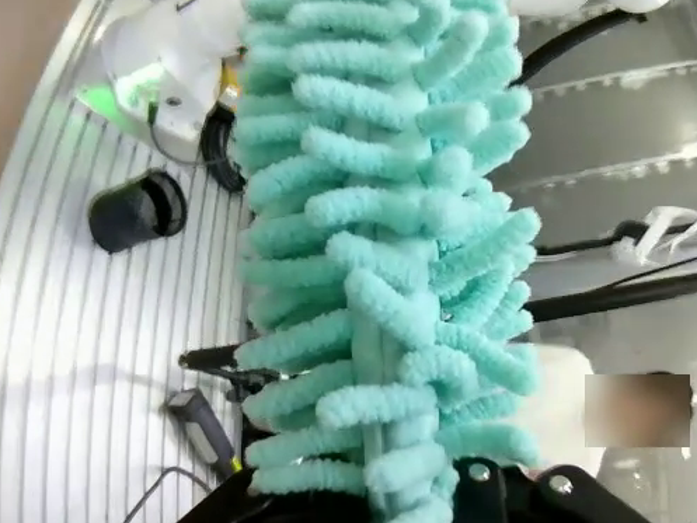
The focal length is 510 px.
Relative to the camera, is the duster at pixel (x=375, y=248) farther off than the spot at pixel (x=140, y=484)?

no

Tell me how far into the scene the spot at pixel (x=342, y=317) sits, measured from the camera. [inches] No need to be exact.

4 inches

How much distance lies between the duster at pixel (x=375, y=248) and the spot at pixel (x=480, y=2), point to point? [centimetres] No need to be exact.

6 centimetres

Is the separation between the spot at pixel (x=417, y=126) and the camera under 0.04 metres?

no

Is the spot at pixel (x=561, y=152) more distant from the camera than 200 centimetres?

yes

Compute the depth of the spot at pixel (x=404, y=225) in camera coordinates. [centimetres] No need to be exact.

9 centimetres

